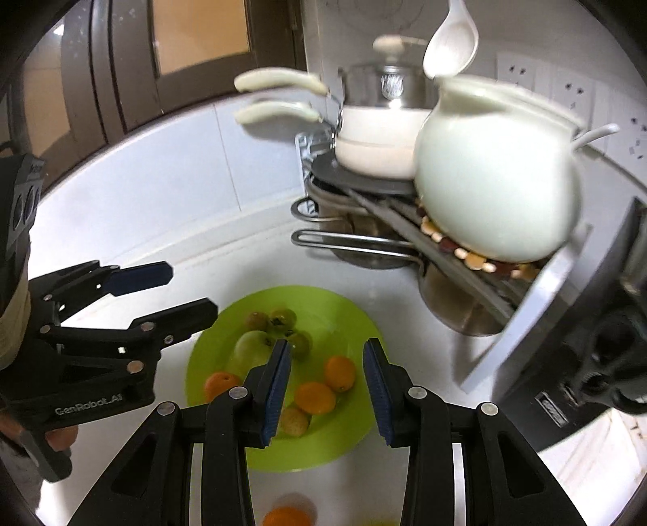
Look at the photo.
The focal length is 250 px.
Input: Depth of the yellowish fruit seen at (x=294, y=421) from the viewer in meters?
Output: 0.191
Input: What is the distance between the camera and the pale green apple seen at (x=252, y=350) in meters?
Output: 0.222
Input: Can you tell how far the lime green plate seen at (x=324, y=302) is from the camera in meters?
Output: 0.300
